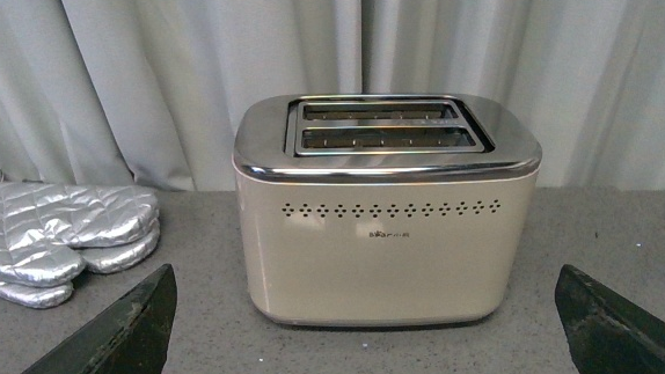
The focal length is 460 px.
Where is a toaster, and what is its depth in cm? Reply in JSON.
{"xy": [384, 203], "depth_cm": 34.7}
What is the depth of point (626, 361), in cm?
7.9
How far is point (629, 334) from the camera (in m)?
0.078
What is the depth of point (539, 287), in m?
0.482
